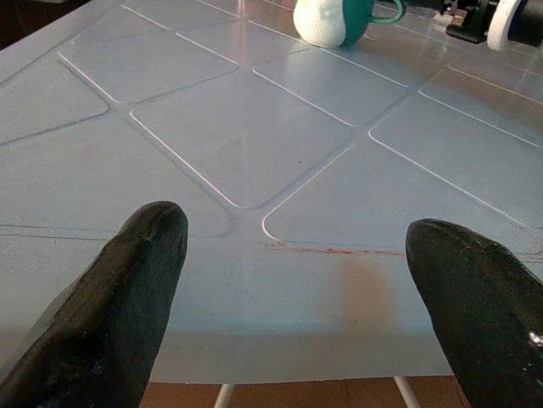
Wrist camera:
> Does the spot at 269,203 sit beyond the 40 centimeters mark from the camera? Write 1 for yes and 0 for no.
0
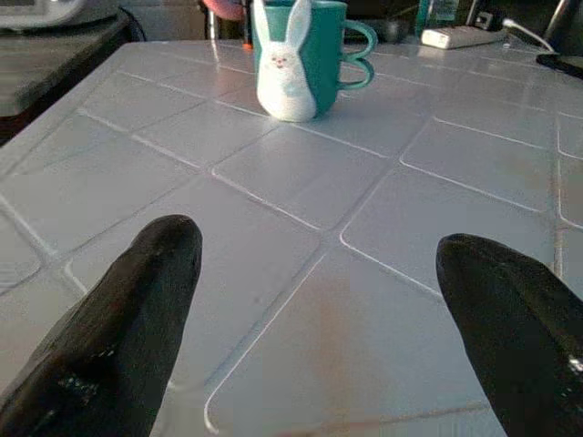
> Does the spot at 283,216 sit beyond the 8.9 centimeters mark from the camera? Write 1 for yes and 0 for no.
1
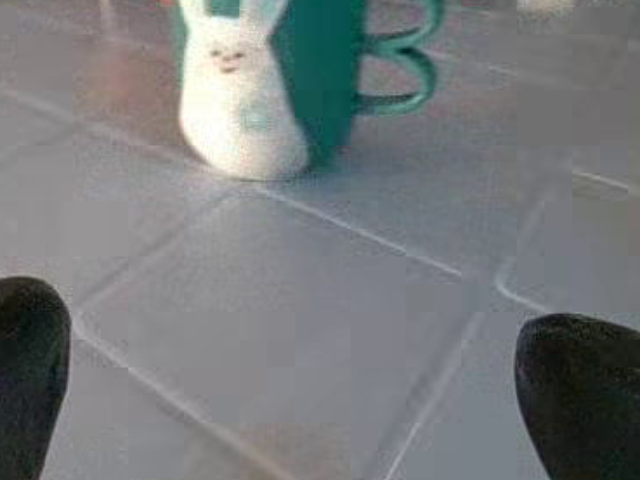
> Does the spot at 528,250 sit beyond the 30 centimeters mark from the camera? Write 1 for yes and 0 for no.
0
